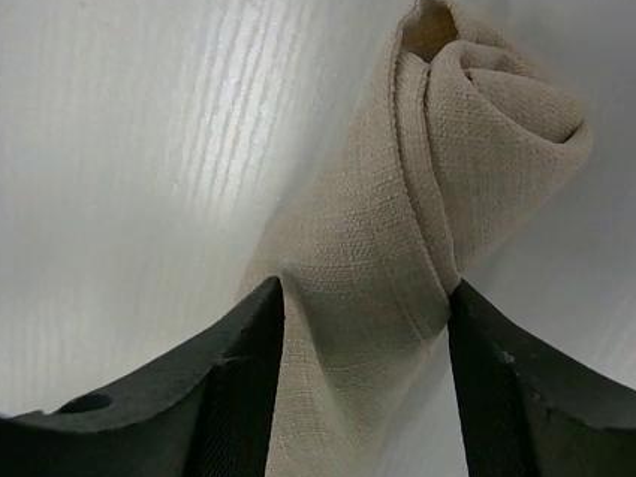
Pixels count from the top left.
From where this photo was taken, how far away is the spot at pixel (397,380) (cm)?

The depth is 15.5 centimeters.

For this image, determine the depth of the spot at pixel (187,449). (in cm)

7.4 centimeters, roughly.

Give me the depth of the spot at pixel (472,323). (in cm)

11.1 centimeters or so.

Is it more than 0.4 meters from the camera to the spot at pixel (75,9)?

no

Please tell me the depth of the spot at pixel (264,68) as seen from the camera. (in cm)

The depth is 16.2 centimeters.

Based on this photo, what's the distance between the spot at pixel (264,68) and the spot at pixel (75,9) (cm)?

~6.0 centimeters

